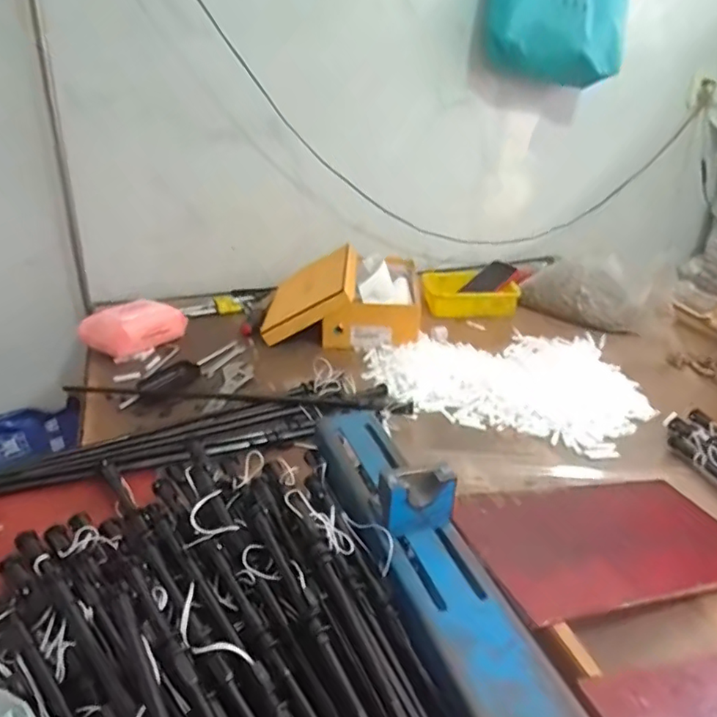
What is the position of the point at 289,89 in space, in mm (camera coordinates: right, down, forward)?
(-165, -647, 1388)

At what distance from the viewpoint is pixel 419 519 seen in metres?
0.558

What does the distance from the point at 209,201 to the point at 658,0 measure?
1.421 meters

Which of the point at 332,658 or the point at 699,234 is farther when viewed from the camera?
the point at 699,234

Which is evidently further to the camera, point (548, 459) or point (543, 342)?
point (543, 342)

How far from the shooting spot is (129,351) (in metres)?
1.088

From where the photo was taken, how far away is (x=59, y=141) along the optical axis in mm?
1274

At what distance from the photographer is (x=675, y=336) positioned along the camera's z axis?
1225 millimetres

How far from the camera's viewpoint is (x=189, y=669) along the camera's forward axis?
0.440 m

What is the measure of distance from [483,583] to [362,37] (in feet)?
4.207

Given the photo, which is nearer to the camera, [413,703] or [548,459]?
[413,703]

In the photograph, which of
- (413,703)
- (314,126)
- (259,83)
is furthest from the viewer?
(314,126)

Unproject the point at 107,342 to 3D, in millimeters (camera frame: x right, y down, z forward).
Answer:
(-472, -30, 1083)

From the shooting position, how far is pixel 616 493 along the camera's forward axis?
0.712 meters

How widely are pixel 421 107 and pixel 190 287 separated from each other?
0.837 metres

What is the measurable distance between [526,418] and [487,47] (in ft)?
3.092

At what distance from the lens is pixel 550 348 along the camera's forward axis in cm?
116.2

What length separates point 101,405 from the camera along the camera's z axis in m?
0.945

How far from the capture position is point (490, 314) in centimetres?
130.2

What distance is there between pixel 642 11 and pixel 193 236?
4.808ft

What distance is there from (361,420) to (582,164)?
162.4cm

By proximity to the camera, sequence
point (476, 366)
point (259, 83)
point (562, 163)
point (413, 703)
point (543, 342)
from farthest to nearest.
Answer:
point (562, 163)
point (259, 83)
point (543, 342)
point (476, 366)
point (413, 703)

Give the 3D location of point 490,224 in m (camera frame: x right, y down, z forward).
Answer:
(0.467, -0.475, 2.043)
